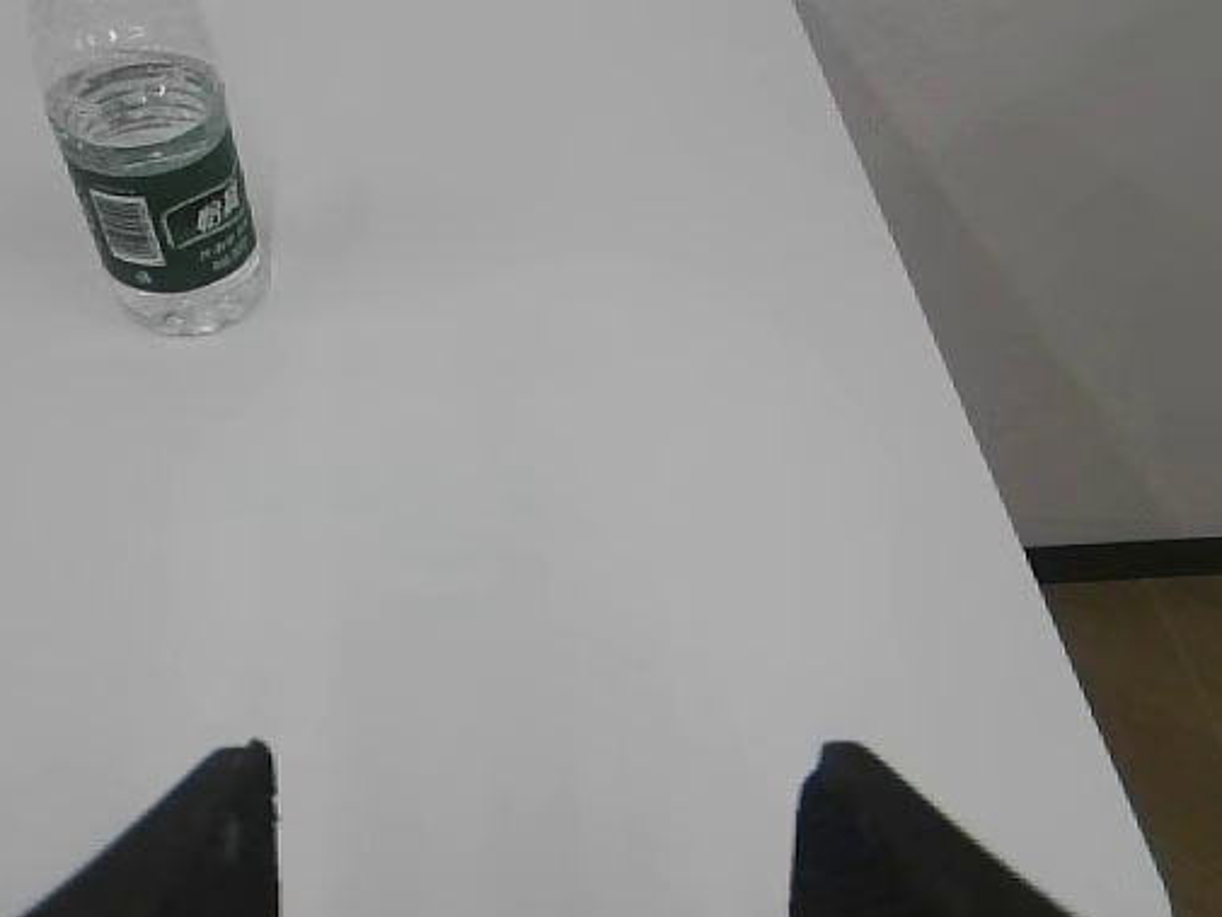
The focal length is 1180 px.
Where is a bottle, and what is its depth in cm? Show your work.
Pixel: (153, 177)
Opposite edges: (70, 180), (234, 138)
Size in pixels = √((234 - 70)² + (180 - 138)²) = 169 px
Physical size ≈ 5.8 cm
Depth = focal length · physical size / size in pixels = 1180 · 5.8 / 169 = 40.5 cm
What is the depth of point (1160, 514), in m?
1.225
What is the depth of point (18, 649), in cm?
37.9
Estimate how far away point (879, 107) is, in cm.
78.4
